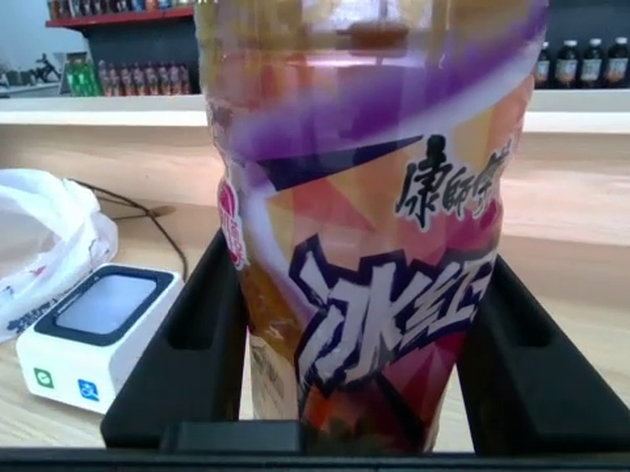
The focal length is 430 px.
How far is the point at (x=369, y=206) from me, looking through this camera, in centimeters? I'd say 6.3 centimeters.
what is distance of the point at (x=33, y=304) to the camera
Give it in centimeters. 43.5 centimeters.
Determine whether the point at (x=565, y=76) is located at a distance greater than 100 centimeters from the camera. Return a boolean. True
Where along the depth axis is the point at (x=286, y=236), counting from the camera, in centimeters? It's roughly 6.8 centimeters from the lens.
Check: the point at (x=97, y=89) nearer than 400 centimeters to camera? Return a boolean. True
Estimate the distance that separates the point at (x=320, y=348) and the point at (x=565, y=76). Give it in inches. That's roughly 72.3 inches.
